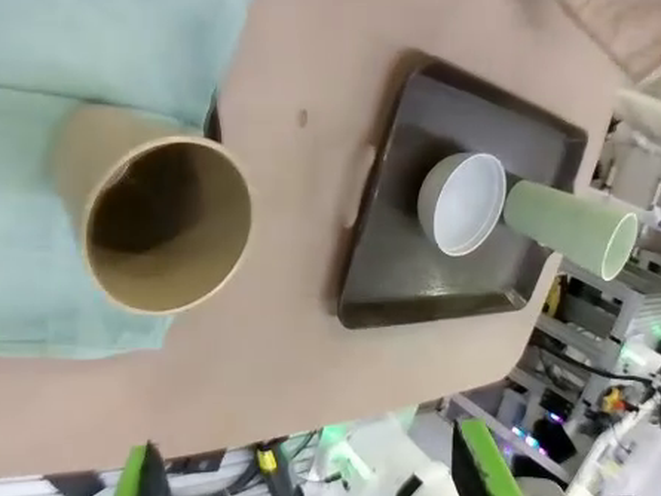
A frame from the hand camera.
* **which nearer the surface at (401, 486) or the surface at (410, 232):** The surface at (410, 232)
* **distance the surface at (428, 201) to the surface at (410, 232):** 2.8 inches
* **d(the surface at (556, 340), the surface at (428, 202)):** 79.0 inches
* **further back: the surface at (127, 446) or the surface at (556, 340):** The surface at (556, 340)
* **nearer to lens (the surface at (550, 141) / the surface at (428, 202)):** The surface at (428, 202)
* **distance from camera to the surface at (428, 201):** 20.8 inches
